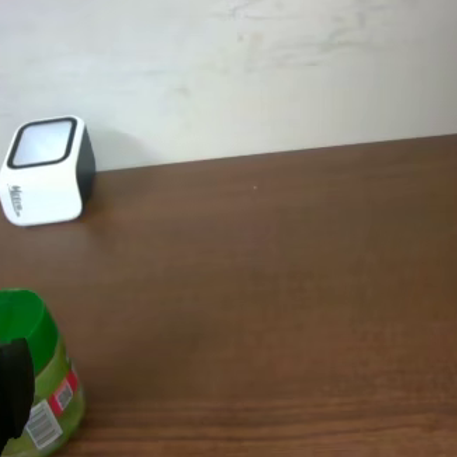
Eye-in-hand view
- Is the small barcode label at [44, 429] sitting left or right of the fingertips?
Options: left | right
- left
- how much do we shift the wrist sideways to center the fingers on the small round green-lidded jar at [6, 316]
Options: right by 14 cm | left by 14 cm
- left by 14 cm
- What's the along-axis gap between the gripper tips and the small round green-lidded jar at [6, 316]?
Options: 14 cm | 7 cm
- 14 cm
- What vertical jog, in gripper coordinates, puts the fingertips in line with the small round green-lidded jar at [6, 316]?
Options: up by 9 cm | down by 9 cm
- down by 9 cm
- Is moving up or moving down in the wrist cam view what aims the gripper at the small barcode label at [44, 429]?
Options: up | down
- down
